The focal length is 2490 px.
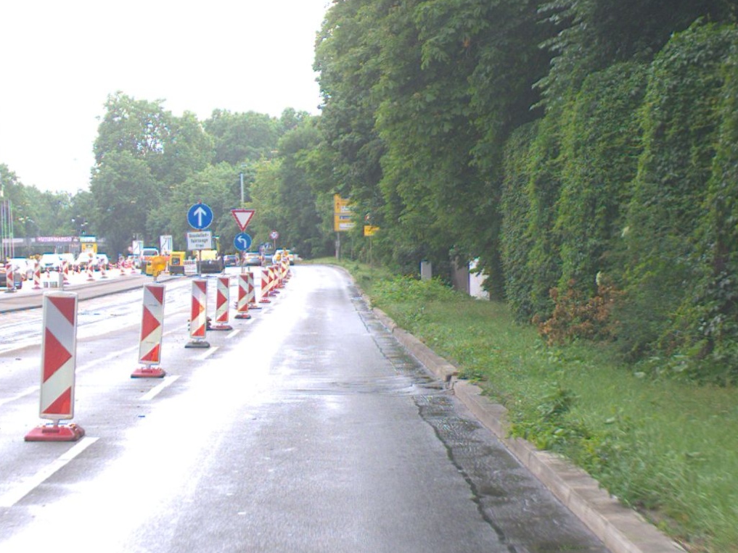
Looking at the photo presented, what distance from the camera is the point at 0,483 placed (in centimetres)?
1683

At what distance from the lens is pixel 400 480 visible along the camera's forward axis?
17277 mm

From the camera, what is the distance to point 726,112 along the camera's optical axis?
32.0 meters

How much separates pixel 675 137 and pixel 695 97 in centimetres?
64

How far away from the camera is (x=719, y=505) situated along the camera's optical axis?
13177 millimetres

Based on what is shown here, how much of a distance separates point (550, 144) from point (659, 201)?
15607mm

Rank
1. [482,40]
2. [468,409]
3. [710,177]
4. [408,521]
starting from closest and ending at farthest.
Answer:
[408,521] → [468,409] → [710,177] → [482,40]

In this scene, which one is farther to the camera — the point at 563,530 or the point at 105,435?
the point at 105,435

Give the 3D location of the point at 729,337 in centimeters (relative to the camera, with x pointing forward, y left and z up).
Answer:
(2635, -381, -64)

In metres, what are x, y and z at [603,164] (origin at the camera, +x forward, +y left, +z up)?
(37.10, -3.49, 1.66)

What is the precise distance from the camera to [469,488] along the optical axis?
1666cm

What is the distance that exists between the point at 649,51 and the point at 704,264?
11.3 meters

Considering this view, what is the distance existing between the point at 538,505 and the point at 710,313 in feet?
38.7

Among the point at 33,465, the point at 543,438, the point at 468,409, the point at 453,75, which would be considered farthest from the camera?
the point at 453,75

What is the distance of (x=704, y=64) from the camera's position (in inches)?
1273

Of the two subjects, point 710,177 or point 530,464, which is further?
point 710,177

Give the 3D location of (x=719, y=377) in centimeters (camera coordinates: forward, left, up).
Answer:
(2488, -350, -100)

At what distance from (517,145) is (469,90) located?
2.94m

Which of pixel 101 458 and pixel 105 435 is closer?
pixel 101 458

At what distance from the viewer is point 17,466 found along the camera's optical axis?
18.0m

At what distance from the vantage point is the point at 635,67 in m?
37.3

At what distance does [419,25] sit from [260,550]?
1583 inches

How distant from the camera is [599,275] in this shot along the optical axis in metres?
36.9
